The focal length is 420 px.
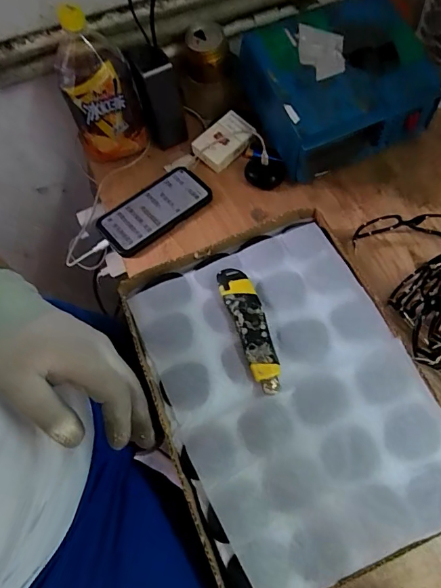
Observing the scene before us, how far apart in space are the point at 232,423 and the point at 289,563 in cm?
14.3

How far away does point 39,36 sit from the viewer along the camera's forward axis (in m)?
0.62

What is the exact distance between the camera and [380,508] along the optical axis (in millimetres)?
370

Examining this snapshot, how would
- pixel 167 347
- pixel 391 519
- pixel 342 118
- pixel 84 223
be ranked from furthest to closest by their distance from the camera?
1. pixel 84 223
2. pixel 342 118
3. pixel 167 347
4. pixel 391 519

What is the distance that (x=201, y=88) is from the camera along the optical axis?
731 mm

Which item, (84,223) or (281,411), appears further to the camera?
(84,223)

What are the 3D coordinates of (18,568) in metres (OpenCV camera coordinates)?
(-0.177, 0.244, 0.368)

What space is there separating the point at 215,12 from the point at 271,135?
202 millimetres

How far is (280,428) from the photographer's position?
432 millimetres

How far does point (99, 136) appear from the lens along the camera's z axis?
662 mm

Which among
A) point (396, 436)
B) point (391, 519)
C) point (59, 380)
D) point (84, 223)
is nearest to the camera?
point (59, 380)

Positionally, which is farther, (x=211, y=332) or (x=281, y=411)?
(x=211, y=332)

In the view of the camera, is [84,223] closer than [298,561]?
No

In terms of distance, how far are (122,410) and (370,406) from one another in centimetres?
26.6

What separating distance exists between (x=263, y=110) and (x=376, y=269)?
0.30m

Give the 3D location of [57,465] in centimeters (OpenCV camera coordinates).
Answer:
(-14.7, 15.8, 38.6)

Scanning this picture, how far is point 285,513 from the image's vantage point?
38.5 centimetres

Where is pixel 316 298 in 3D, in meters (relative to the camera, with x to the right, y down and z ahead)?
(0.118, 0.008, 0.506)

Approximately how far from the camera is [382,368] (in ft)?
1.48

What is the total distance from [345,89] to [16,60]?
1.487ft

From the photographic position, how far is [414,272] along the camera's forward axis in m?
0.54

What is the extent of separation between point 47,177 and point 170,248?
350 mm

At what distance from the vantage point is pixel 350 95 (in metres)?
0.58
